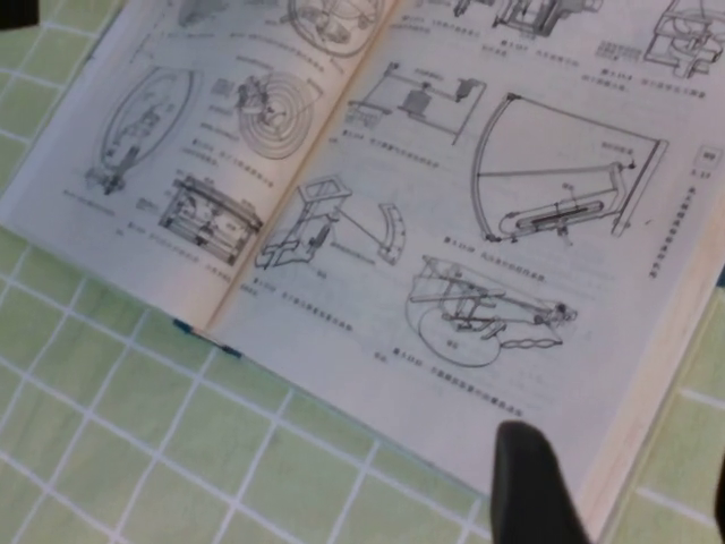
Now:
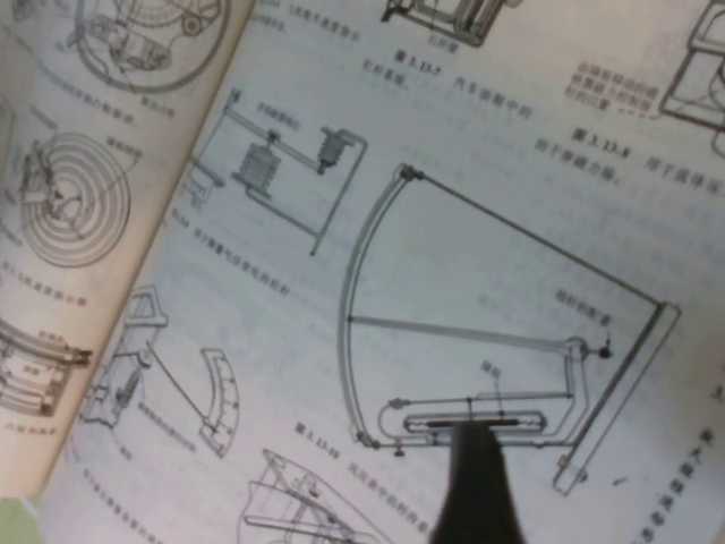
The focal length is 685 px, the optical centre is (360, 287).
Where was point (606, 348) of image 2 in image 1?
[632, 164]
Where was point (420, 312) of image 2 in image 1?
[523, 165]
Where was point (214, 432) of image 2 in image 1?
[388, 251]
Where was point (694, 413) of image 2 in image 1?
[681, 184]
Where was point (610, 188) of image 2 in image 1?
[623, 94]
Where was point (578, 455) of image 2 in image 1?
[623, 216]
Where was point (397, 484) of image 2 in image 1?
[514, 257]
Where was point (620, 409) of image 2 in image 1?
[643, 191]
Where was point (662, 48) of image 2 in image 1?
[641, 33]
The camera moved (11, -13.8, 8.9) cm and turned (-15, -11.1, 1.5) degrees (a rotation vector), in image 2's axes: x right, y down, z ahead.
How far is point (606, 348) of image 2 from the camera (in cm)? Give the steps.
In image 1: (632, 164)
Lens distortion: small
Corrected for the turn = (632, 164) rotated by (15, 11.1, -1.5) degrees = (831, -73)
Parallax in y = -73 − 348 = -421 px
Pixels from centre = -73 − 287 = -360 px
Depth = (focal length × move down − pixels from centre × move ahead) / parallax = (685 × (-13.8) − (-360) × 8.9) / (-421) = (-9453 − (-3204)) / (-421) = -6249 / (-421) = 14.8 cm
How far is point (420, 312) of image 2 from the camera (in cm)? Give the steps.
In image 1: (523, 165)
Lens distortion: small
Corrected for the turn = (523, 165) rotated by (15, 11.1, -1.5) degrees = (689, -59)
Parallax in y = -59 − 312 = -371 px
Pixels from centre = -59 − 287 = -346 px
Depth = (focal length × move down − pixels from centre × move ahead) / parallax = (685 × (-13.8) − (-346) × 8.9) / (-371) = (-9453 − (-3079.4)) / (-371) = -6373.6 / (-371) = 17.2 cm
